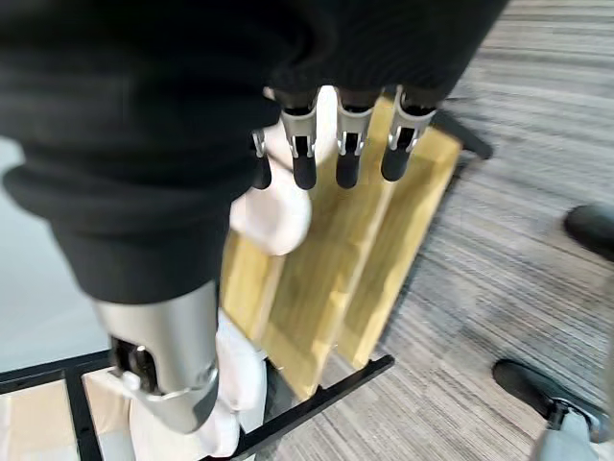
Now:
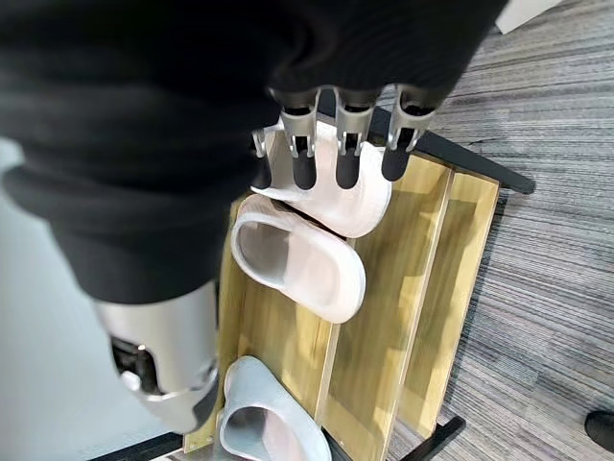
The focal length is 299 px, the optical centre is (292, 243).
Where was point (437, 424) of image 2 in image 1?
[370, 360]
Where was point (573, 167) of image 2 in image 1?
[530, 138]
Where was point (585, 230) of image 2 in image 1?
[528, 200]
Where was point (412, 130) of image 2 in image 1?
on the gripper
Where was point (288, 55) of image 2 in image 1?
on the gripper
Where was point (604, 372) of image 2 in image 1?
[517, 327]
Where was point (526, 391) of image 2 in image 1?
[449, 338]
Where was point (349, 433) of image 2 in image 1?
[290, 362]
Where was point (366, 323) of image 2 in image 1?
[316, 266]
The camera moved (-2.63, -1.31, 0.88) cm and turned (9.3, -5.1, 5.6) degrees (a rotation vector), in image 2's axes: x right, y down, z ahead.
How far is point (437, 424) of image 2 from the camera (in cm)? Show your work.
Match in image 1: (370, 360)
Lens distortion: small
Corrected for the turn = (370, 360) rotated by (-9.3, 5.1, -5.6) degrees = (422, 414)
Shift in x = 422 − 437 = -15 px
Pixels from centre = 422 − 292 = 130 px
Depth = (focal length × move right − pixels from centre × move ahead) ÷ shift = (299 × (-2.63) − 130 × 0.88) ÷ (-15) = (-786.37 − 114.4) ÷ (-15) = -900.77 ÷ (-15) = 60.1 cm
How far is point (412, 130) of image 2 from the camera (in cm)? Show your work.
Match in image 1: it moves with the camera, so can't triangulate
Depth ≈ 11.7 cm
